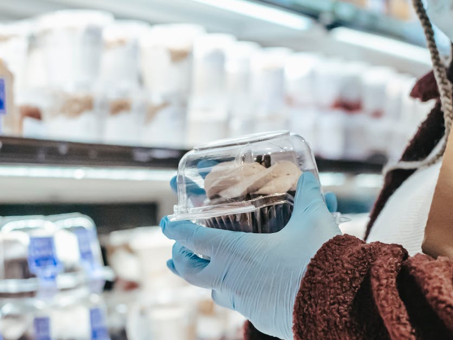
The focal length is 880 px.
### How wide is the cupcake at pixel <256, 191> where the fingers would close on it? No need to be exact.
Looks like 7 cm.

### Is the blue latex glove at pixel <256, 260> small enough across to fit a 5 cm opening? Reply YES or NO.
NO.

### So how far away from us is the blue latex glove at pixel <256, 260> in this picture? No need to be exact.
Its depth is about 70 cm.

